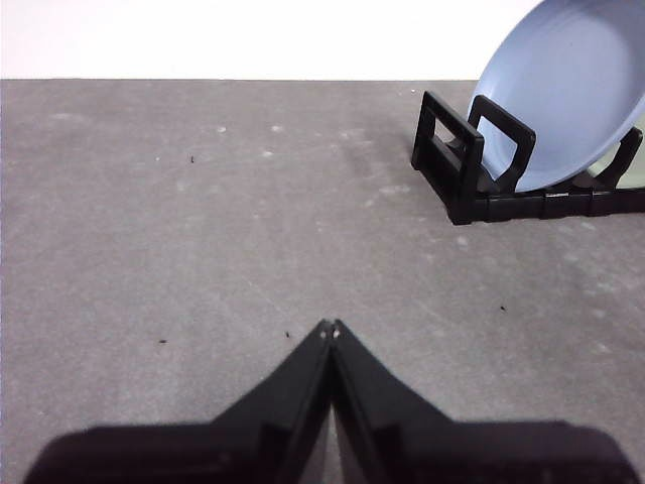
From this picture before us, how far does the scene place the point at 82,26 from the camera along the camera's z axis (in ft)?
2.04

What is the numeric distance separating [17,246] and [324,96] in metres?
0.43

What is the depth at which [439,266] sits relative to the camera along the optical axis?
1.118 ft

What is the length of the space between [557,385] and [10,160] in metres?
0.49

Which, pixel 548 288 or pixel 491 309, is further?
pixel 548 288

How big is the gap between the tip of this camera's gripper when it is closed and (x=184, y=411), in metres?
0.14

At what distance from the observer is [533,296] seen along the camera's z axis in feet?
1.04

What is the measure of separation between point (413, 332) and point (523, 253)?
0.13 meters

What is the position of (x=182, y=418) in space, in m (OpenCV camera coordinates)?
(-0.073, 0.087, 0.227)

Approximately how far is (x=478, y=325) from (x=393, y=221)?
12.7 centimetres

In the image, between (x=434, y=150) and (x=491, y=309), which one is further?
(x=434, y=150)

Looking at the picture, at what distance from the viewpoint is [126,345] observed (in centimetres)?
26.2

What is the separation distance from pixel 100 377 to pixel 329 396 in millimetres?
178

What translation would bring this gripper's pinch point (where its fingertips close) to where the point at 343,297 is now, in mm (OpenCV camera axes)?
(9, 10, 174)

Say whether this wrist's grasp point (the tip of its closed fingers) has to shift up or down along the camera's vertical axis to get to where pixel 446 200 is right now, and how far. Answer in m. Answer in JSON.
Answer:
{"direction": "up", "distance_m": 0.065}

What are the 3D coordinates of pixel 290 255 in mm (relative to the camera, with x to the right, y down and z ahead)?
(-29, 10, 340)

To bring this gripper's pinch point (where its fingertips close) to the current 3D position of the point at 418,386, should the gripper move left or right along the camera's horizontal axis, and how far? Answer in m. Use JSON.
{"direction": "right", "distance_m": 0.049}

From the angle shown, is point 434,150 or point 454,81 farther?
point 454,81

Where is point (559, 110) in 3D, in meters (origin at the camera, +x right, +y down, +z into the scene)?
(0.203, -0.117, 0.406)

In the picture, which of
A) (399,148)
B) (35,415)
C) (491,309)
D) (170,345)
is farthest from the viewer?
(399,148)

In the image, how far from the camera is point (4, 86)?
1.971 ft

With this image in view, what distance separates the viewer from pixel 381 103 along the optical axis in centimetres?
63.3

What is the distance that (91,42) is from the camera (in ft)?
2.08

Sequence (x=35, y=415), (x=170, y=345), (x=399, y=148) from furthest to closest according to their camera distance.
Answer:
(x=399, y=148), (x=170, y=345), (x=35, y=415)

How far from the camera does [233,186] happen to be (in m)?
0.42

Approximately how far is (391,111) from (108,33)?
402 mm

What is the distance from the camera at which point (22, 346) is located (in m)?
0.26
